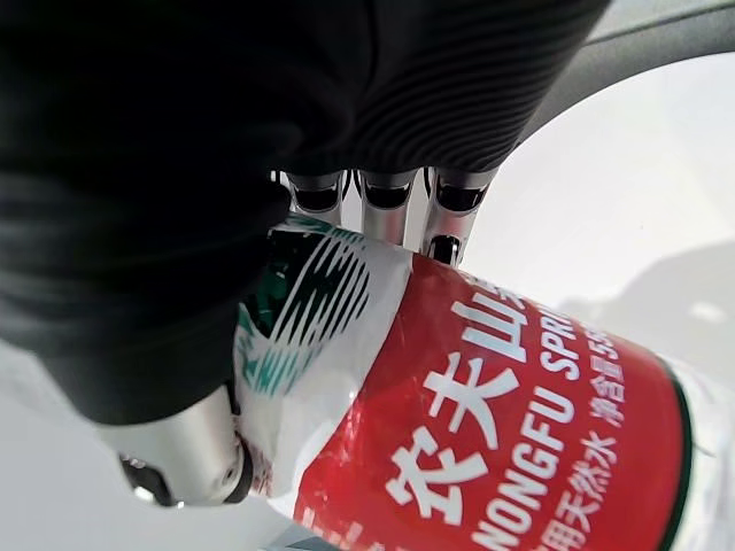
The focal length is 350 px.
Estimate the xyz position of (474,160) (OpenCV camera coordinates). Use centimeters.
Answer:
(2.7, -3.0, 8.0)

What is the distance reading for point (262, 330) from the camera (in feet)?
0.249

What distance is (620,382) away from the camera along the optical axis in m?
0.076

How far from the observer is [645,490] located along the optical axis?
66 mm

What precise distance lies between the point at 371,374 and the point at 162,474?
46 millimetres

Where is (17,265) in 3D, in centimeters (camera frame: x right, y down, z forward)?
(-4.4, -0.3, 4.4)

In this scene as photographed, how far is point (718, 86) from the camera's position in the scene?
16.5 centimetres

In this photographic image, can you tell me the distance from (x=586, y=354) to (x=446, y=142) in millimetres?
58

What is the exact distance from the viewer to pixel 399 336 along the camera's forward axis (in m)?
0.080

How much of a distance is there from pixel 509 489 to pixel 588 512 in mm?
16

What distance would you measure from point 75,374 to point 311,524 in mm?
57

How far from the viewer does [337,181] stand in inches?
4.79

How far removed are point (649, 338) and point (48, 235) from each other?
0.234 metres

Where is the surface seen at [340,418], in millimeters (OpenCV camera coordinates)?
(-4, 28, 74)

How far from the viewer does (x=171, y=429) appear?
0.064 m

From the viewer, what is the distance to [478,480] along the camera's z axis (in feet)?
0.224

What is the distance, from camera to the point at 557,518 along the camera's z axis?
6.7 centimetres

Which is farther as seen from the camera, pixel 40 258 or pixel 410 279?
pixel 410 279

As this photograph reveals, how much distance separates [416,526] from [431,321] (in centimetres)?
4.2

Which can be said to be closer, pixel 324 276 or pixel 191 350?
pixel 191 350

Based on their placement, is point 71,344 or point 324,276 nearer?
point 71,344
